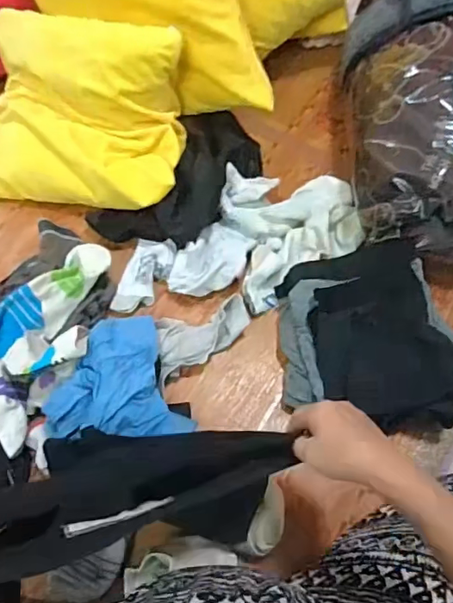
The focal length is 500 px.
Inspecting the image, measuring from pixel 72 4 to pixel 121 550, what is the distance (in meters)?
0.77

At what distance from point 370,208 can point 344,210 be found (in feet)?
0.24

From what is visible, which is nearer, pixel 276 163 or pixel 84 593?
pixel 84 593

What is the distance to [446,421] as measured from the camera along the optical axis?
0.66 meters

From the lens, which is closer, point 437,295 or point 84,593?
point 84,593

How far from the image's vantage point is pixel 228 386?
70.6 centimetres

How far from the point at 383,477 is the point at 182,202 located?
0.51m

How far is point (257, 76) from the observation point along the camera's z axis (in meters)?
0.81

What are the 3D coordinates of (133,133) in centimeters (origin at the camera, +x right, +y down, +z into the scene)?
(-14.6, -24.3, 82.8)

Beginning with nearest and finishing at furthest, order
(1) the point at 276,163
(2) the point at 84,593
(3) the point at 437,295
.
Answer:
(2) the point at 84,593, (3) the point at 437,295, (1) the point at 276,163

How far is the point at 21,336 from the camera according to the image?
0.67 m

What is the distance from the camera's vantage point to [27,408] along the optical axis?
64.5 centimetres

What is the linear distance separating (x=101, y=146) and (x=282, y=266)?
1.072 feet

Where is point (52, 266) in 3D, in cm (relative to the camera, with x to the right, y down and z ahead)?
(-25.8, -3.9, 74.8)

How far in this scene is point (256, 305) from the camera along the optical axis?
0.75m

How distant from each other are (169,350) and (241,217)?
9.79 inches

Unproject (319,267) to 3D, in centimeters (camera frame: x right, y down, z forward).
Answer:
(12.7, -3.5, 73.1)

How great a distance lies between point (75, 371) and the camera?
65.3cm

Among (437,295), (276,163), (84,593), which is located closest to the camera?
(84,593)

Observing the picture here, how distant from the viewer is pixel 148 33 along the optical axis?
0.76m

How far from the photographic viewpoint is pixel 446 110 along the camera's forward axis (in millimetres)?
711

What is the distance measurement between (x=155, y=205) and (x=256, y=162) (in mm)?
189
